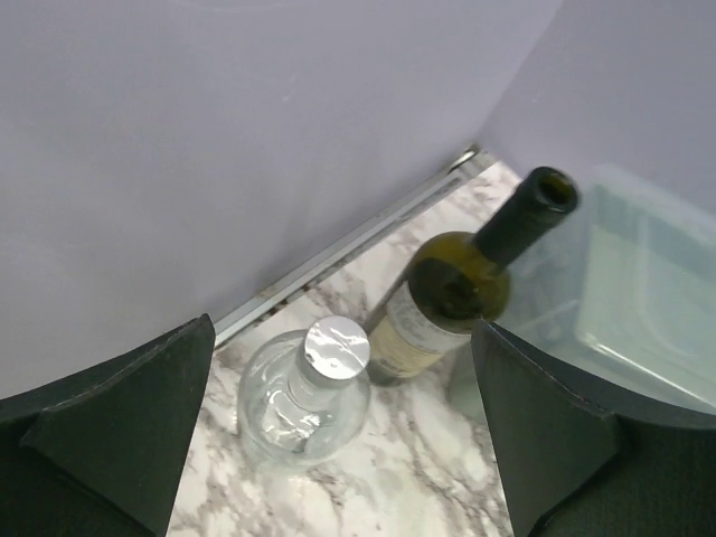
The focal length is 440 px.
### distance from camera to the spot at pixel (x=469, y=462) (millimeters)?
441

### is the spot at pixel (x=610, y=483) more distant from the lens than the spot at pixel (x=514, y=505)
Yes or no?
No.

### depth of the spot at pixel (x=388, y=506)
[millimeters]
404

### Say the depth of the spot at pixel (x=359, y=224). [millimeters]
567

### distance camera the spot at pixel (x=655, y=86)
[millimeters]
471

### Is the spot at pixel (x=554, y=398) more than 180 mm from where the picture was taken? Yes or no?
No.

